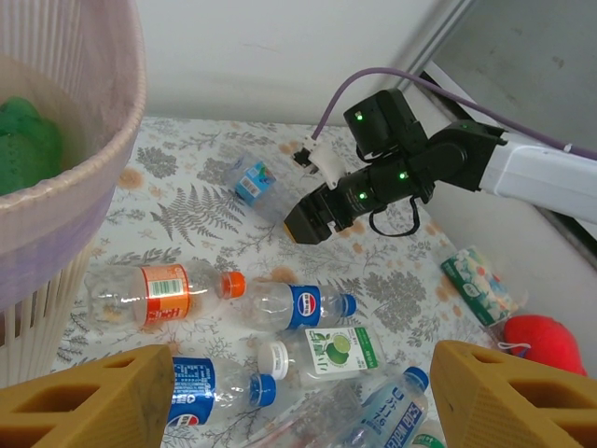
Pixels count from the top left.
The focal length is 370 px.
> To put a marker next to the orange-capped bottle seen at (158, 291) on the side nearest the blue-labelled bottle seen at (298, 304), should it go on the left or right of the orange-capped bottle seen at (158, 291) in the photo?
right
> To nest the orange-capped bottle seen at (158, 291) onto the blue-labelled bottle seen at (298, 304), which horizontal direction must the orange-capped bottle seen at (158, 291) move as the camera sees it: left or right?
right
